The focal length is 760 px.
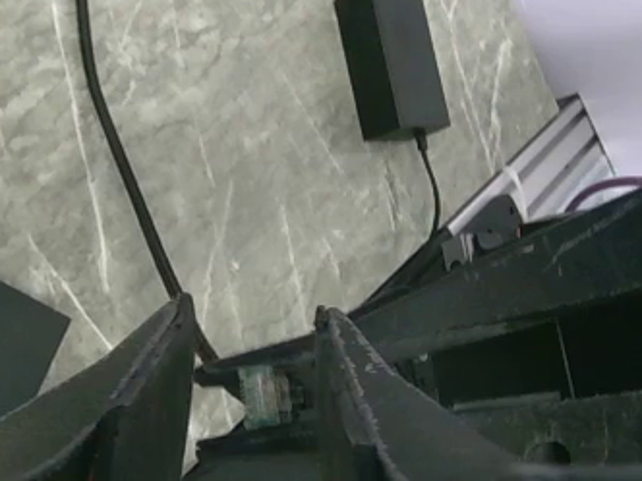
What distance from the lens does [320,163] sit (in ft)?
1.648

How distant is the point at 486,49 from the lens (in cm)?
66.4

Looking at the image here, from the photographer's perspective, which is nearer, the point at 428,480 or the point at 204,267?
the point at 428,480

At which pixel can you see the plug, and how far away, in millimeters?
[263, 393], 169 millimeters

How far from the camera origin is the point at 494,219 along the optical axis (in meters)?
0.615

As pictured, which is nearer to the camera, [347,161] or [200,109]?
[200,109]

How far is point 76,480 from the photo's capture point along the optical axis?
0.246 ft

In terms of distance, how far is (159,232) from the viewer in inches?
16.12

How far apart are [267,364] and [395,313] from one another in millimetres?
31

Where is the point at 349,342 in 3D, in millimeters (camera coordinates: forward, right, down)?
(121, 4, 16)

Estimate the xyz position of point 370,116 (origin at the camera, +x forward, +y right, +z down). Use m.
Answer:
(0.528, 0.034, -0.086)

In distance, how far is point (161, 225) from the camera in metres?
0.411

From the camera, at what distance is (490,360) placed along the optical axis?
20.1 centimetres

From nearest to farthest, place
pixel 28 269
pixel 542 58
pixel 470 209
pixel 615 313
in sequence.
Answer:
1. pixel 615 313
2. pixel 28 269
3. pixel 470 209
4. pixel 542 58

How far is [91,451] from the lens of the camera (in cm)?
8.1

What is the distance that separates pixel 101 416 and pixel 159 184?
336 millimetres

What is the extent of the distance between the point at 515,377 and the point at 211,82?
31.0 centimetres

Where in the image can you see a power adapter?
(393, 56)
